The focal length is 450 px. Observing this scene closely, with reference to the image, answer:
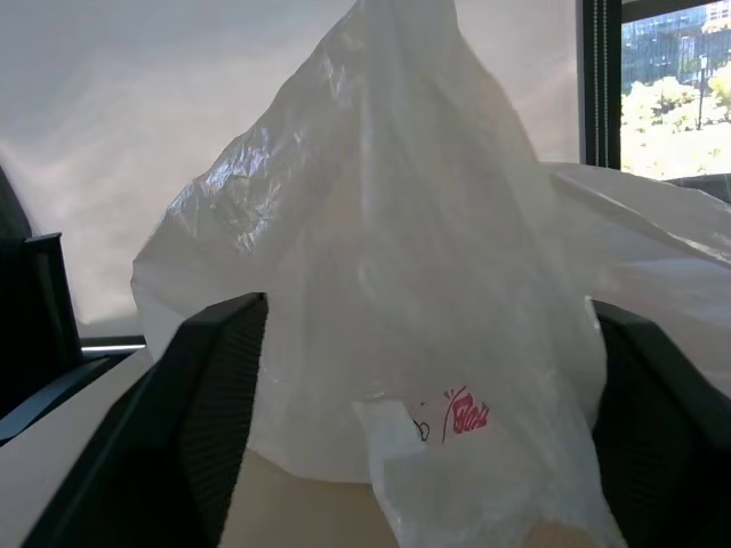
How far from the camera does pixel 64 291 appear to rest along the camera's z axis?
0.828 meters

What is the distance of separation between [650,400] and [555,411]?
0.045ft

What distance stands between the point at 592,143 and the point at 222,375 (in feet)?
2.750

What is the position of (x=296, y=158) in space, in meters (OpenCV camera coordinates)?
(-0.021, -0.036, 0.134)

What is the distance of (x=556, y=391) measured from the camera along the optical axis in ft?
0.241

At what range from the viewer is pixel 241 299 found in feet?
0.306

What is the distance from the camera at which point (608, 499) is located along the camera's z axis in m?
0.071

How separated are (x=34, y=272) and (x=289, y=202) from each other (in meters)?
0.892

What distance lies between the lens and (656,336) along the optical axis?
0.070 meters

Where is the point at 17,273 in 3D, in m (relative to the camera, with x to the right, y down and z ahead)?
(-0.633, -0.011, 0.810)

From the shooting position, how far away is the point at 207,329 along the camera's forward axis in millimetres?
74

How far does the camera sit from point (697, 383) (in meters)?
0.064

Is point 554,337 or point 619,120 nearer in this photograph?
point 554,337

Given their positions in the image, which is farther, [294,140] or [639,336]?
[294,140]

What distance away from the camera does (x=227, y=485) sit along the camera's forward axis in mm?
74

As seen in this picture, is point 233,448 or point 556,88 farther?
point 556,88

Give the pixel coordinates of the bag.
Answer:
(400,262)

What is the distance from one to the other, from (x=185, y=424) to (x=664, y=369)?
0.069 m
